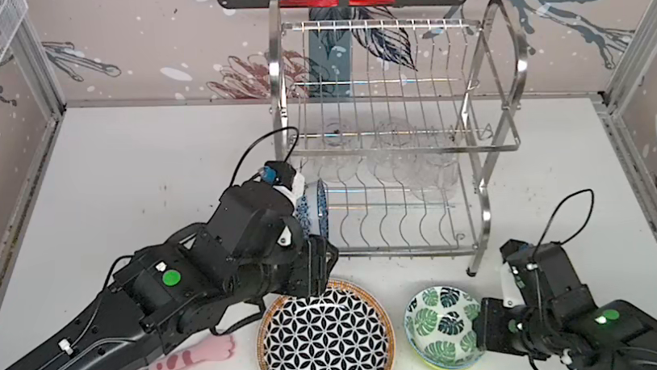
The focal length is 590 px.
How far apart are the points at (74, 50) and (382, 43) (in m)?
0.62
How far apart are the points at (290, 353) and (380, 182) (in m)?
0.33
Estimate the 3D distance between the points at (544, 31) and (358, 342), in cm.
71.0
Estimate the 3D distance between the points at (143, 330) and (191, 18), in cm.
76.2
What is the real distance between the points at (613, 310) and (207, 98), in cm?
88.8
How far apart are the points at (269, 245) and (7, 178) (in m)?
0.83
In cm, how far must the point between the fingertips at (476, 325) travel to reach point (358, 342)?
17.4
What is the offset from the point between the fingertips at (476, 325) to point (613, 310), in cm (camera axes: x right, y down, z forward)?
7.3, -8.7, -24.2
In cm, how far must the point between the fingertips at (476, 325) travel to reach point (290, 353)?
27.6
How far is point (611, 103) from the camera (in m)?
1.26
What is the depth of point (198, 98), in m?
1.27
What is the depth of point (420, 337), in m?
0.86
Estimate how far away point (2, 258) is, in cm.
106.1
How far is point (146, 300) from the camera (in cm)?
50.0
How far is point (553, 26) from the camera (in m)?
1.15
